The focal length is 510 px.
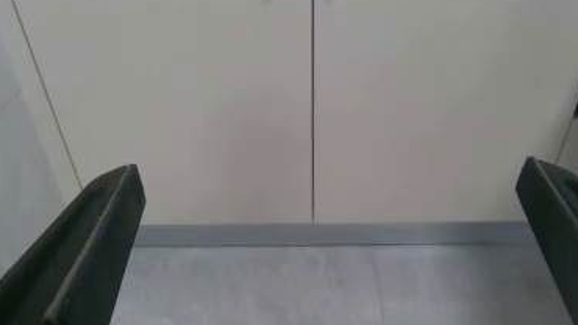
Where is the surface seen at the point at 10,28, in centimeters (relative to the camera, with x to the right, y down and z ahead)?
(-38.6, -18.4, 72.4)

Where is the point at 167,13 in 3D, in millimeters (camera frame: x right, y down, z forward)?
(-164, -200, 710)

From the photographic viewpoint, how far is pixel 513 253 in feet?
3.326

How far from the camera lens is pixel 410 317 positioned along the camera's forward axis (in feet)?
2.939

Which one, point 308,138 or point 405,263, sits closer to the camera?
point 308,138

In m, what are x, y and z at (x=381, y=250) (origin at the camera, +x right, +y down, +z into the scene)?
(0.191, 0.183, 1.040)

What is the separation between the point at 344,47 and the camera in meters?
0.738

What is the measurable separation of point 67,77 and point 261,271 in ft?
1.629

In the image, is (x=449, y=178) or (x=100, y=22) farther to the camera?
(x=449, y=178)

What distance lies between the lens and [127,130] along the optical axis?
2.699 ft

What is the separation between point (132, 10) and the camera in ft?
2.328

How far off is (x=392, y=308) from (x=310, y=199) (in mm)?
252

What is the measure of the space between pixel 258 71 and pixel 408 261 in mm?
503

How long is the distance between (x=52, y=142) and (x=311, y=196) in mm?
438

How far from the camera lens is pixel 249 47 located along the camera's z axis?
740mm

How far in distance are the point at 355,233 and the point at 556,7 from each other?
20.98 inches

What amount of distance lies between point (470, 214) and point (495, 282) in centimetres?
14.9

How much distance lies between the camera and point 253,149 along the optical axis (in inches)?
33.24

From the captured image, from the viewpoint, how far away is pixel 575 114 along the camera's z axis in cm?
79.9

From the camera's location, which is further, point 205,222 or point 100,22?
point 205,222

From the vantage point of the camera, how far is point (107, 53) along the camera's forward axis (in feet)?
2.448
